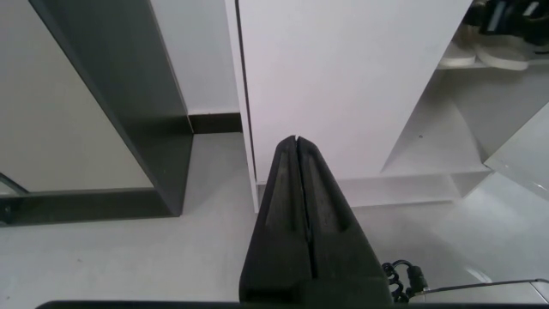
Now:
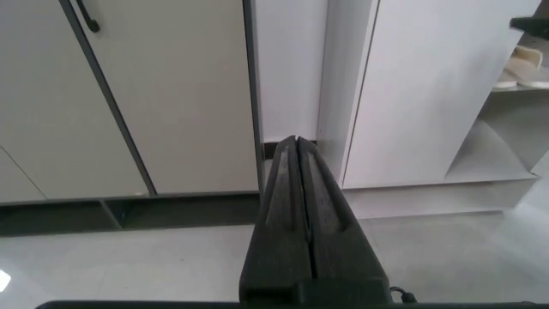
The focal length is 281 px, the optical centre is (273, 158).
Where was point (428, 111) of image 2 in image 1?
[349, 100]
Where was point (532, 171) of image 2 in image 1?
[485, 163]
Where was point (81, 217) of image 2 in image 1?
out of view
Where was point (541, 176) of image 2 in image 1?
[495, 169]
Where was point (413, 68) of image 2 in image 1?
[316, 44]
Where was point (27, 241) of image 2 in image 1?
out of view
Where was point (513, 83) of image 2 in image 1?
[471, 60]
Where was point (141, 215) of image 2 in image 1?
[34, 208]
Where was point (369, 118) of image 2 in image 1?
[269, 110]
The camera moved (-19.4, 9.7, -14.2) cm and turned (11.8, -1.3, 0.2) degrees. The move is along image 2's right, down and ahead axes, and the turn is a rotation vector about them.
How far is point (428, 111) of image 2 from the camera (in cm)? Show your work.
Match in image 1: (349, 100)
Lens distortion: small
Without the rotation = (349, 100) rotated by (-11.8, 1.3, -0.2) degrees = (354, 158)
Shift in x = 354 − 428 = -74 px
Pixels from centre = 354 − 273 = 81 px
Depth = (focal length × move right − pixels from centre × move ahead) / shift = (281 × (-19.4) − 81 × (-14.2)) / (-74) = (-5451.4 − (-1150.2)) / (-74) = -4301.2 / (-74) = 58.1 cm
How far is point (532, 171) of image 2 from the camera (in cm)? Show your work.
Match in image 1: (485, 163)
Lens distortion: small
Without the rotation = (485, 163) rotated by (-11.8, 1.3, -0.2) degrees = (501, 222)
Shift in y = 222 − 171 = 51 px
Pixels from centre = 222 − 158 = 64 px
Depth = (focal length × move down − pixels from centre × move ahead) / shift = (281 × 9.7 − 64 × (-14.2)) / 51 = (2725.7 − (-908.8)) / 51 = 3634.5 / 51 = 71.3 cm
